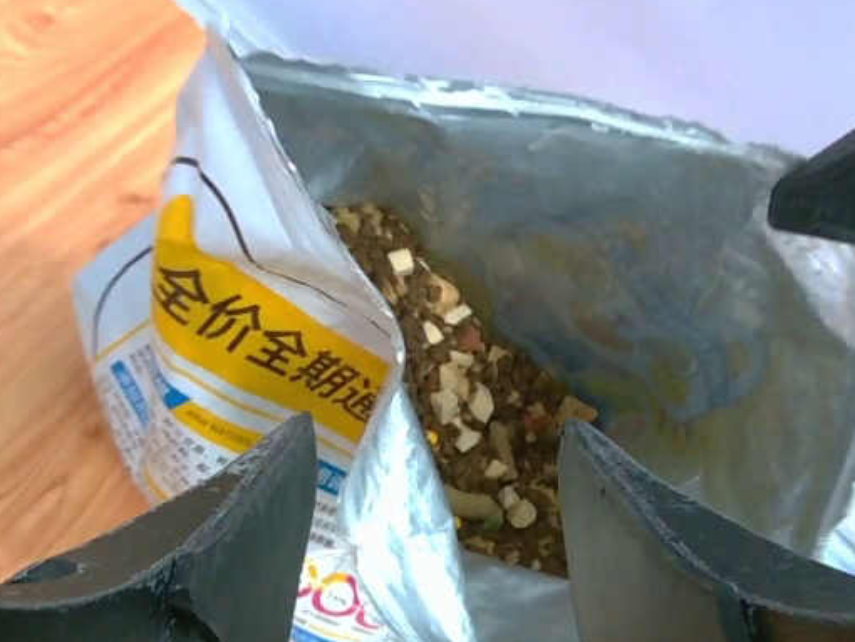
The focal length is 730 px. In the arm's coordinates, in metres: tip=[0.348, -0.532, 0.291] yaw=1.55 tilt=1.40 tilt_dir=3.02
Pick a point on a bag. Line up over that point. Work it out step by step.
Bag: pixel (715, 324)
Spot straight below the gripper: (148, 599)
Error right in the image ≈ 0.117 m
Error up in the image ≈ 0.068 m
Image right, in the arm's axes = (cos(yaw), sin(yaw)) = (cos(1.55), sin(1.55)) = (0.021, 1.000)
Image up, in the arm's axes = (-sin(yaw), cos(yaw)) = (-1.000, 0.021)
Move = error right × image right + error up × image up = 0.117 × (0.021, 1.000) + 0.068 × (-1.000, 0.021) = (-0.066, 0.118) m
Goal = tip + move = (0.348, -0.532) + (-0.066, 0.118) = (0.282, -0.414) m
Length of the move = √((-0.066)² + 0.118²) = 0.135 m
Lined up before the move (within 0.02 m)? 0.135 ≥ 0.02, so no
